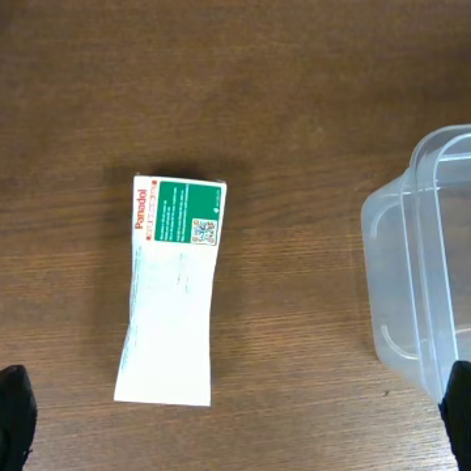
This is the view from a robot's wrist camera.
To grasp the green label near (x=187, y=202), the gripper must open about 34 mm.
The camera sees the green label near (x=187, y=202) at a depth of 233 mm.
